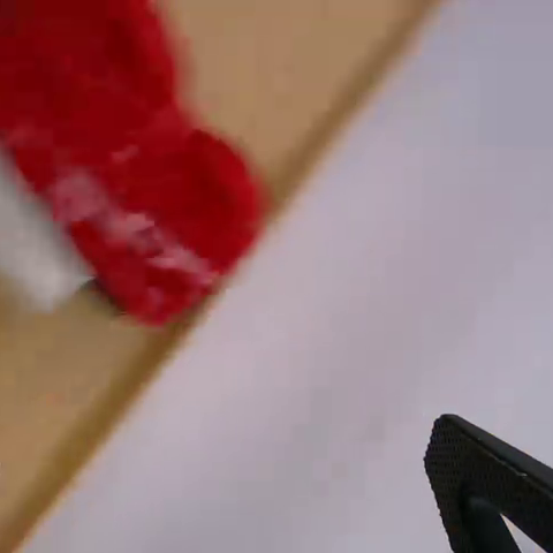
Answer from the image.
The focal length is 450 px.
- end effector line-up move for the red block at column 144, row 196 (mm): left by 19, up by 37
- the red block at column 144, row 196 z distance from camera (mm): 130
